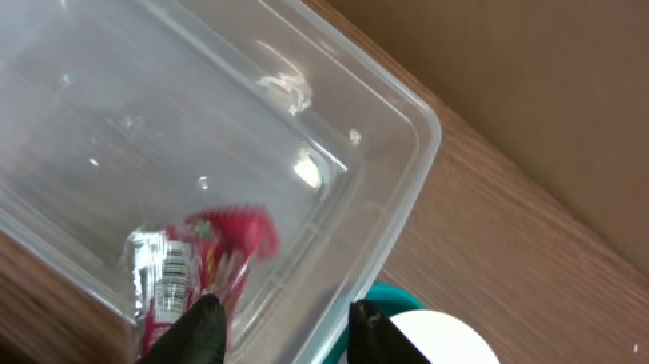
* **the spot at pixel (83, 128) distance to camera:** 28.4 cm
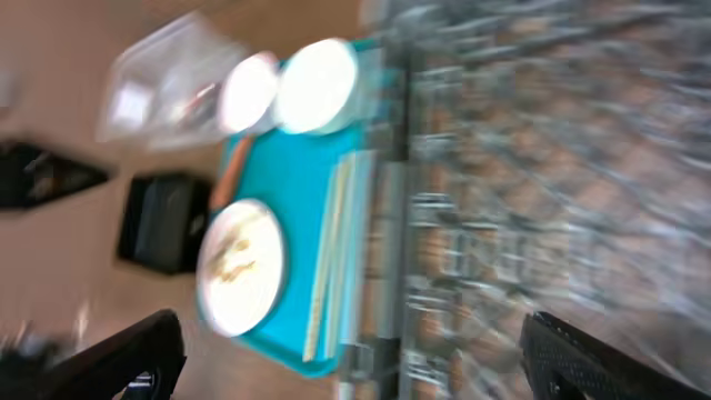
* **the spot at pixel (626, 270) distance to camera:** 26.1 cm
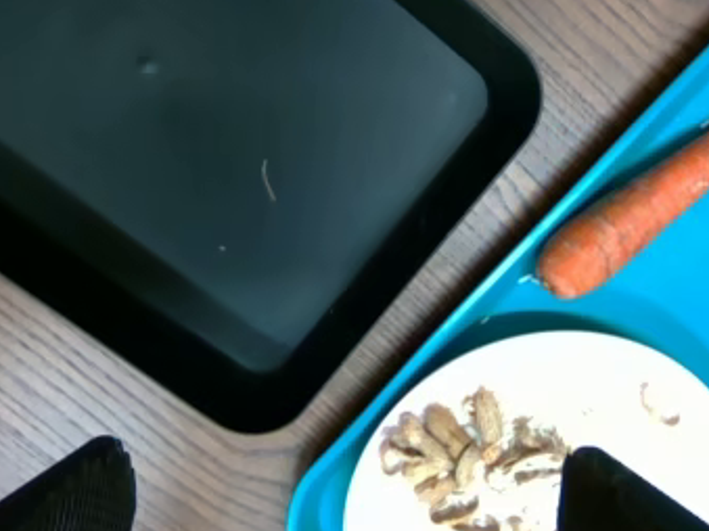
* **the spot at pixel (180, 214) distance to camera:** 28.9 cm
